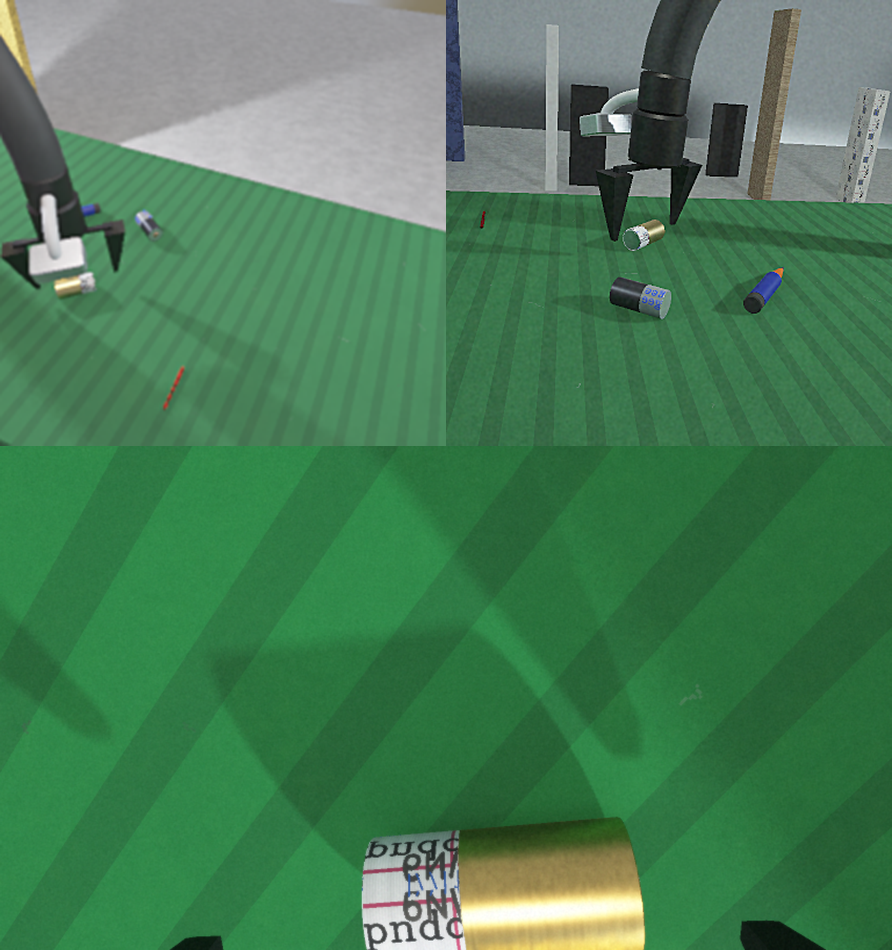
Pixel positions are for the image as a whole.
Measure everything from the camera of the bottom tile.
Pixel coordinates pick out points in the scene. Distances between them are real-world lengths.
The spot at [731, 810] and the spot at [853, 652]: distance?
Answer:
about 3.8 cm
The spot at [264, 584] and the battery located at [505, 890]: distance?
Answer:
about 7.4 cm
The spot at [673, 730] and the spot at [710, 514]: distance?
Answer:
about 4.2 cm
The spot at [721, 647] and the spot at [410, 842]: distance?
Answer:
about 7.1 cm
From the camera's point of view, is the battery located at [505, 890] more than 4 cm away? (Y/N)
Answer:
Y
